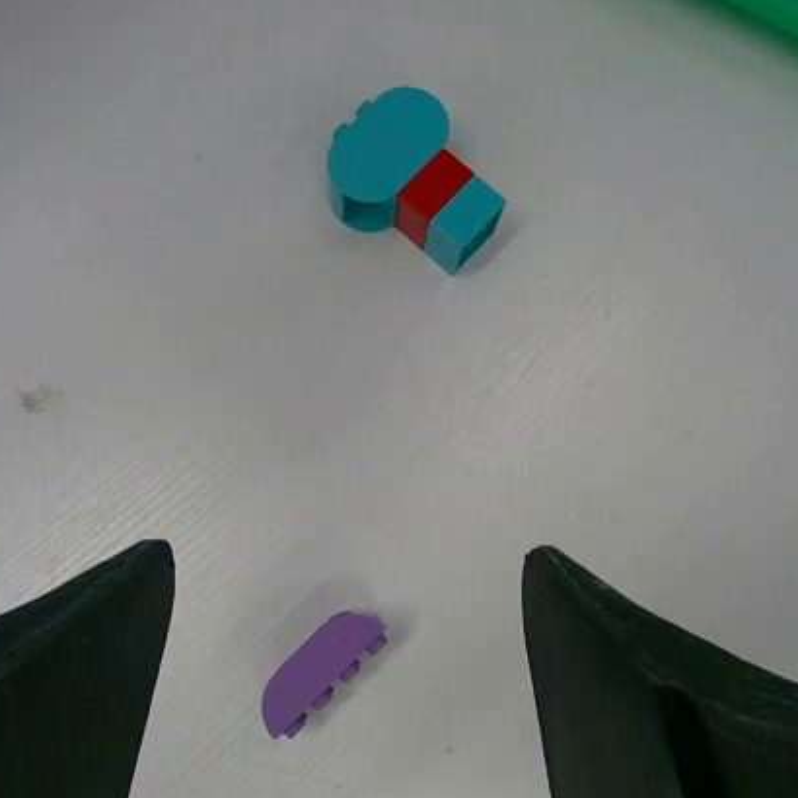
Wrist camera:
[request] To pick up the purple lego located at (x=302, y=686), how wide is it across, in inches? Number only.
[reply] 0.8
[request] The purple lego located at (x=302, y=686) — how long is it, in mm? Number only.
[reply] 60
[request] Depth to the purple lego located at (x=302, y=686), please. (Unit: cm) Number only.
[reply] 30.5
